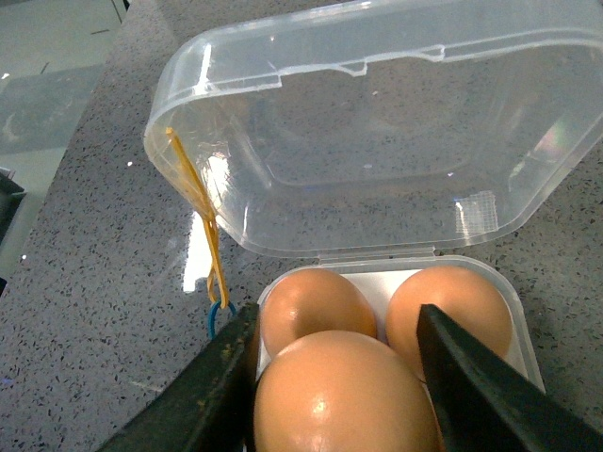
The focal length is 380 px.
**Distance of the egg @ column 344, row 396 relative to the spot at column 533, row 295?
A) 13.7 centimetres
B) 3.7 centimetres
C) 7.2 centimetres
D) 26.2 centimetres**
A

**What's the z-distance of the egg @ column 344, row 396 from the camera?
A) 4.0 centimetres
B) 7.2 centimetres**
B

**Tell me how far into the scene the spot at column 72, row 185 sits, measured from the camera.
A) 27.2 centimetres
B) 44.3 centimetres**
A

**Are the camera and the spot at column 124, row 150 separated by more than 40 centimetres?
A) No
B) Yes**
A

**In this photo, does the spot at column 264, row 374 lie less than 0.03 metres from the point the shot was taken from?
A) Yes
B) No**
B

